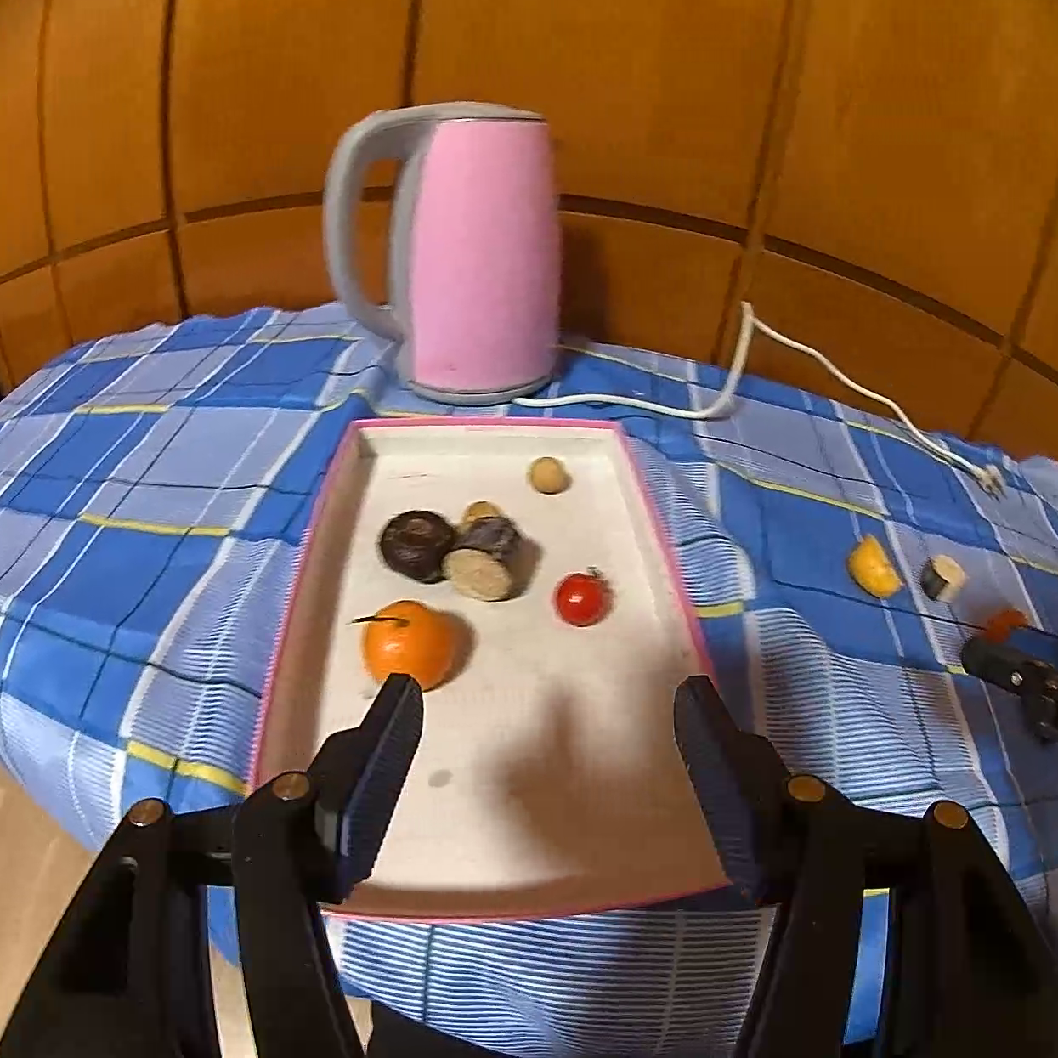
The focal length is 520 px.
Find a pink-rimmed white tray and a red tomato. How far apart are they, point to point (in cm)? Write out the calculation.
Pink-rimmed white tray: at (548, 791), depth ≈ 19.8 cm
Red tomato: at (581, 596), depth ≈ 24.8 cm
Gap in the image plane ≈ 7.8 cm
Depth gap = 24.8 − 19.8 = 5.0 cm
Straight-line distance = √(gap in the image plane² + depth gap²) = √(7.8² + 5.0²) = 9.3 cm
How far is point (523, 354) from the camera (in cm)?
39.8
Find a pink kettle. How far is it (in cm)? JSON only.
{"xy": [472, 315], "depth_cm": 36.1}
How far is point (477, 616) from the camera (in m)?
0.259
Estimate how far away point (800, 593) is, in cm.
29.9
